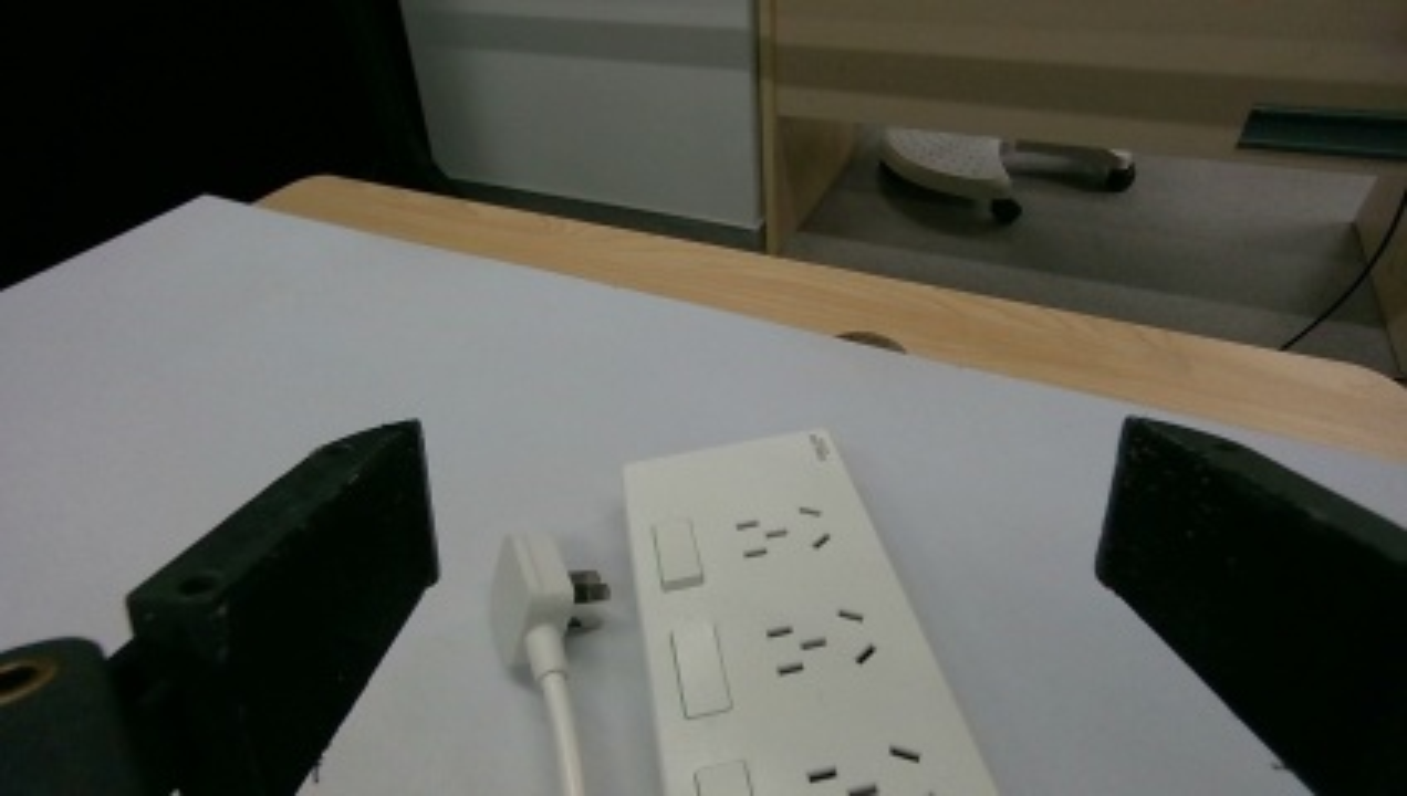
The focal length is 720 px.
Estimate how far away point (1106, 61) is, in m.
1.161
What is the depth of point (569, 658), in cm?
25.0
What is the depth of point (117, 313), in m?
0.457
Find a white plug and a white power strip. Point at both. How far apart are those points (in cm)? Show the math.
White plug: at (535, 595), depth ~ 22.8 cm
White power strip: at (798, 688), depth ~ 21.0 cm
Gap across the image ~ 8.4 cm
Depth gap = 22.8 - 21.0 = 1.8 cm
Straight-line distance = sqrt(gap across the image**2 + depth gap**2) = sqrt(8.4**2 + 1.8**2) = 8.6 cm
